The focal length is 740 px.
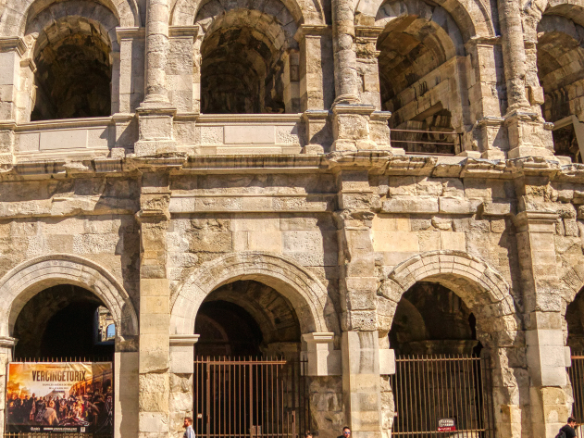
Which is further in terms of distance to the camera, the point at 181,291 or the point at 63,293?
the point at 63,293

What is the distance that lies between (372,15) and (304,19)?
122cm

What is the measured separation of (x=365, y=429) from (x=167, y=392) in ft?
9.90

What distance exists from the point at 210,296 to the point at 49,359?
12.7ft

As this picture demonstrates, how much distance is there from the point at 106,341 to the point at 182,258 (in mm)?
9697

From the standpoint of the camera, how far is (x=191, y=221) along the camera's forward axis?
38.6 ft

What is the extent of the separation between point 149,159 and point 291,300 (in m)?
3.23

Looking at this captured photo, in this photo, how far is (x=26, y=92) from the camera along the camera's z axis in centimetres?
1270

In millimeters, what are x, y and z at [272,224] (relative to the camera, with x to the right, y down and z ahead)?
(-323, 85, 11896)

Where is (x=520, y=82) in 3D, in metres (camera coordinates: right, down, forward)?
(3.98, -2.39, 13.23)

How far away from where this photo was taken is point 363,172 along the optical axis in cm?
1200

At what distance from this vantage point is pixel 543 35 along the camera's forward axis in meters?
14.8

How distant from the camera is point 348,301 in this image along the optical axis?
11.7m

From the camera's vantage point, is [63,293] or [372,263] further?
[63,293]

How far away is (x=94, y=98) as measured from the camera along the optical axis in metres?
17.1

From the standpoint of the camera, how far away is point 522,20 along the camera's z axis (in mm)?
13660

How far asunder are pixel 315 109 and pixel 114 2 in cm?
402

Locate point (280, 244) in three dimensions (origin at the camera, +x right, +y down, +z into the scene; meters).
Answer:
(-0.19, 0.41, 11.84)

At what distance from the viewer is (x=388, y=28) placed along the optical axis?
14.3 metres

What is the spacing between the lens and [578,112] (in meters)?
15.2
